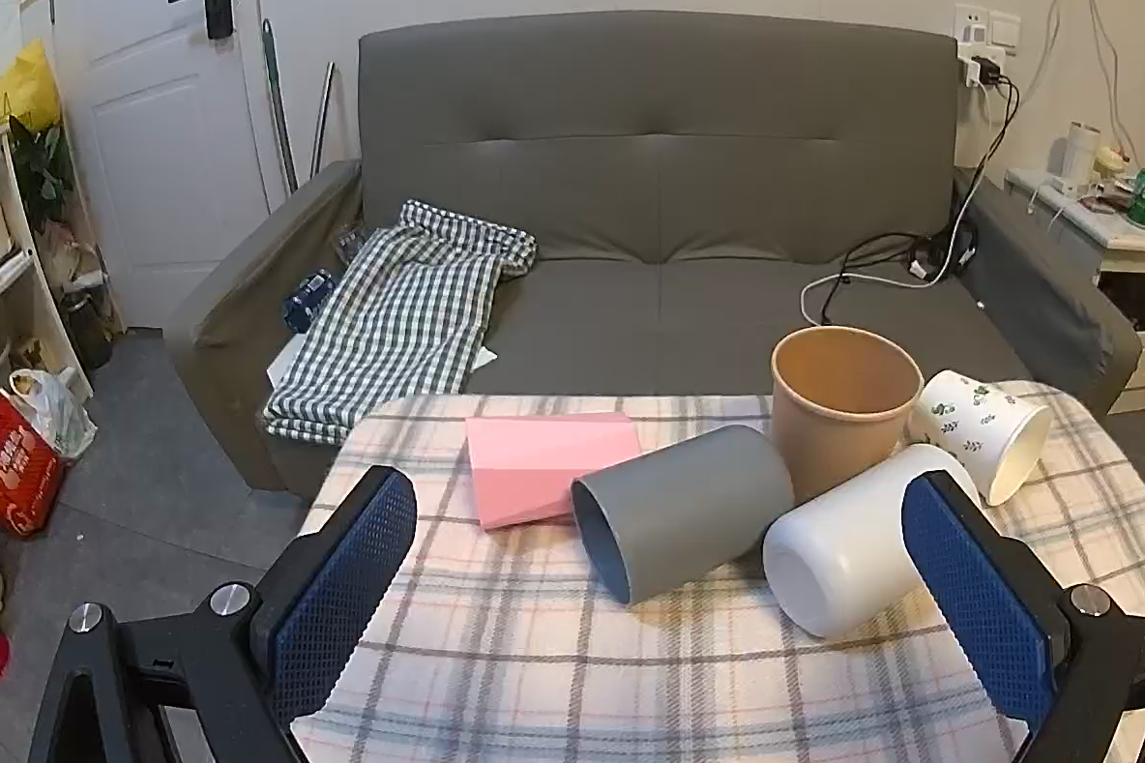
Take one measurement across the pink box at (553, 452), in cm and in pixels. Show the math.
Real span ≈ 5.9 cm
Endpoints: (549, 415), (562, 518)
Span in the image = √((562 - 549)² + (518 - 415)²) = 104 px
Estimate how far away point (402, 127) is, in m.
1.028
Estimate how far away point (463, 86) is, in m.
1.005
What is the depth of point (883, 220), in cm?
108.1
